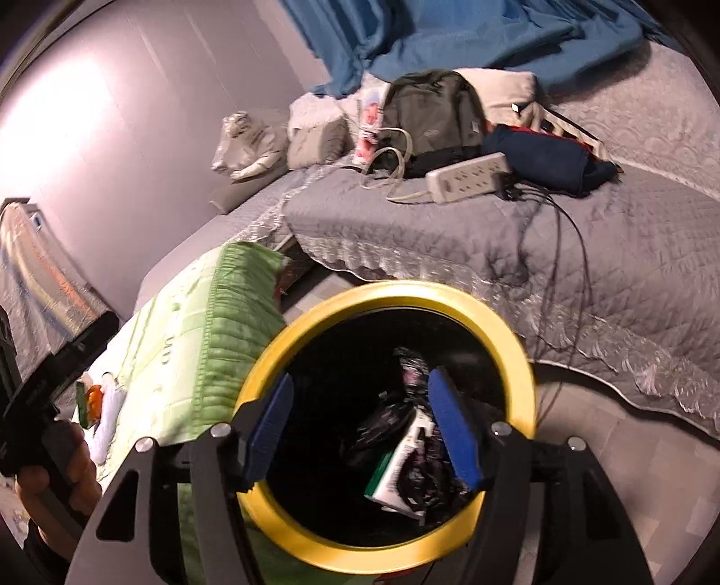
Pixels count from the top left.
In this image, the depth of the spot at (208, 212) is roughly 69.3 inches.
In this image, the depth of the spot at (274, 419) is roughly 3.6 inches.
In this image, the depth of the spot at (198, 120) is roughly 56.1 inches.
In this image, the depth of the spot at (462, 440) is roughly 3.0 inches.
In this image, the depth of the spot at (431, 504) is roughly 8.9 inches.
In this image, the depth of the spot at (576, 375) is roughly 20.2 inches.
